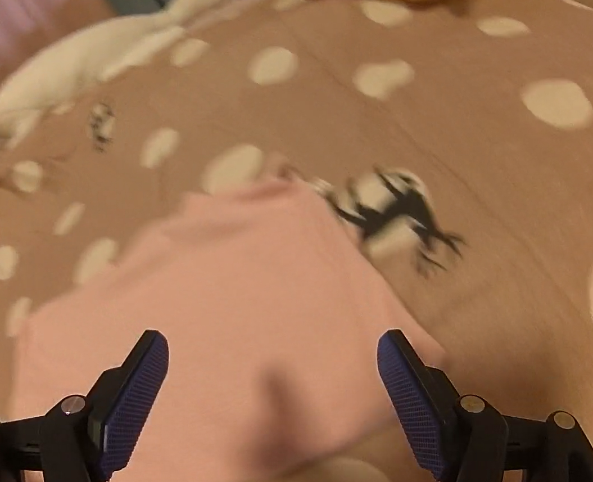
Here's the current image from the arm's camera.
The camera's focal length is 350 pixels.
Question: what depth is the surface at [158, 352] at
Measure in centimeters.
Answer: Around 10.4 cm.

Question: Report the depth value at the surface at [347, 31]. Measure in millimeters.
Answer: Depth: 421 mm.

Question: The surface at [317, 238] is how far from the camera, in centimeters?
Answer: Somewhere near 22.3 cm.

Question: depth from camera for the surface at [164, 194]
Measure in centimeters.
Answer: Roughly 38.1 cm from the viewpoint.

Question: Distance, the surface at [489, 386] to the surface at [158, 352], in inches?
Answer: ~5.9 in

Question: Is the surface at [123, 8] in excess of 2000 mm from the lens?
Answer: nope

